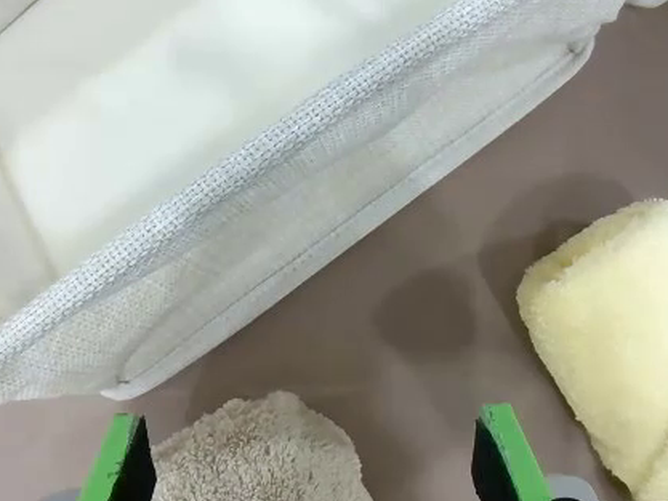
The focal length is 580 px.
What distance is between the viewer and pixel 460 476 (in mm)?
228

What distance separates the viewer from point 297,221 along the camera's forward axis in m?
0.184

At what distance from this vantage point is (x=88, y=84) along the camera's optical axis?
25.7 centimetres

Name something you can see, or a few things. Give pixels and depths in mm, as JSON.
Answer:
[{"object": "pale yellow towel", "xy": [667, 365], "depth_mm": 161}]

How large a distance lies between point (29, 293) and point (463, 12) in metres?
0.196

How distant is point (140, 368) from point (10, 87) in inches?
6.43

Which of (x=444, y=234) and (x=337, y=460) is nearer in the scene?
(x=337, y=460)

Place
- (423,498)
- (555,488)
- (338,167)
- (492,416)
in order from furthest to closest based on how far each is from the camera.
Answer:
(423,498), (338,167), (492,416), (555,488)

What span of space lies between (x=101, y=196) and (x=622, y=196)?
0.767 ft

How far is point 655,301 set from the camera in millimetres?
163

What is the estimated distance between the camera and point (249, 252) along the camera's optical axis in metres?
0.178

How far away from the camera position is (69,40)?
261 millimetres

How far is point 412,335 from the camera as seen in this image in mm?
238

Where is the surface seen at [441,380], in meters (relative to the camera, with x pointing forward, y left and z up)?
(0.234, -0.045, -0.053)

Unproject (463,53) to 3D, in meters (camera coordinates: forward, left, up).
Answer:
(0.132, -0.031, 0.047)

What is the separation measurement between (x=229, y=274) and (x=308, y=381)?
71 millimetres

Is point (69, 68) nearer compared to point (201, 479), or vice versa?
point (201, 479)

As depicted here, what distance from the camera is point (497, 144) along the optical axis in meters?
0.245
